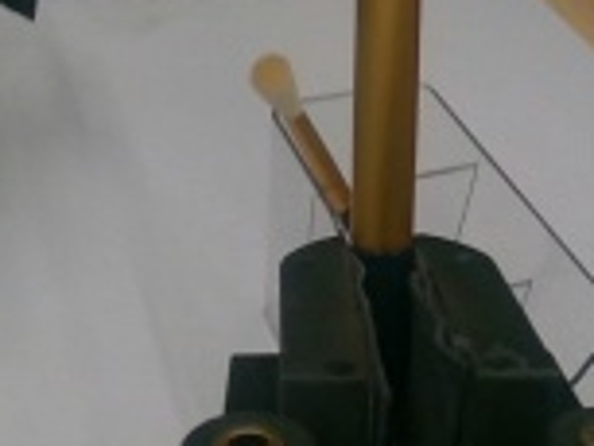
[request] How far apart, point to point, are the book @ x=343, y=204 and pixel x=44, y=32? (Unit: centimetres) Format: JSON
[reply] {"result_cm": null}
[request] Quick one: depth of the organizer @ x=533, y=273? (Unit: centimetres) Format: JSON
[reply] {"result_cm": 26.0}
